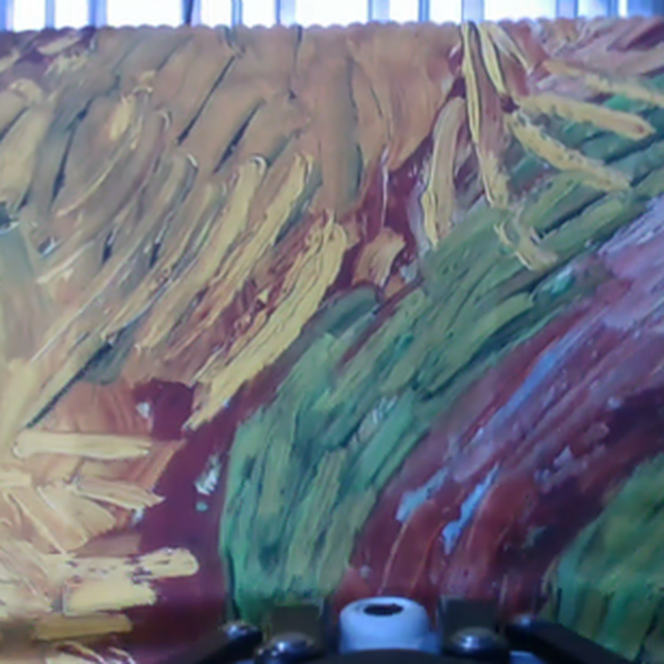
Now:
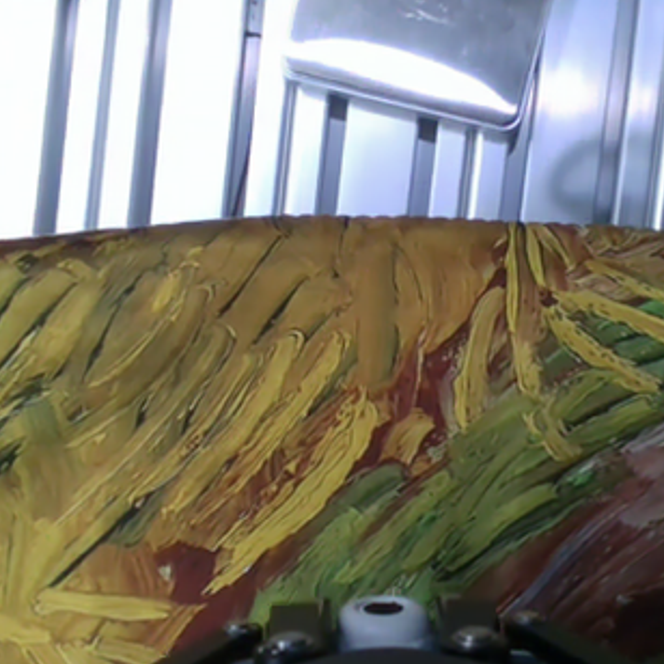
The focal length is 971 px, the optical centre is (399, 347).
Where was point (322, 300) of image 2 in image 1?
[281, 123]
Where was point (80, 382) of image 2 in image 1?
[47, 212]
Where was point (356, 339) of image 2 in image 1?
[319, 161]
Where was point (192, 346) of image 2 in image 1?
[154, 175]
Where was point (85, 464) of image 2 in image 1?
[54, 301]
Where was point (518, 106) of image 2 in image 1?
out of view
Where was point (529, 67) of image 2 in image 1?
out of view
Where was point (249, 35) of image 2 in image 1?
out of view
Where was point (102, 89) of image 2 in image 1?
out of view
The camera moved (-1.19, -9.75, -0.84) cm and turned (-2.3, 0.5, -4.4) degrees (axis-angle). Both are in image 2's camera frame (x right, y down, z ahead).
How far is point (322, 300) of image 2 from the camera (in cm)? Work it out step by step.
Same point in image 1: (281, 123)
Lens distortion: small
Corrected for the turn = (281, 123) rotated by (2.3, -0.5, 4.4) degrees = (290, 72)
Shift in y = 72 - 300 = -228 px
Pixels from centre = 72 - 347 = -275 px
Depth = (focal length * move down - pixels from centre * move ahead) / shift = (971 * (-9.75) - (-275) * (-0.84)) / (-228) = (-9467.25 - 231) / (-228) = -9698.25 / (-228) = 42.5 cm
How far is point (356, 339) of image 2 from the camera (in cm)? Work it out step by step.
Same point in image 1: (319, 161)
Lens distortion: small
Corrected for the turn = (319, 161) rotated by (2.3, -0.5, 4.4) degrees = (326, 114)
Shift in y = 114 - 339 = -225 px
Pixels from centre = 114 - 347 = -233 px
Depth = (focal length * move down - pixels from centre * move ahead) / shift = (971 * (-9.75) - (-233) * (-0.84)) / (-225) = (-9467.25 - 195.72) / (-225) = -9662.97 / (-225) = 42.9 cm
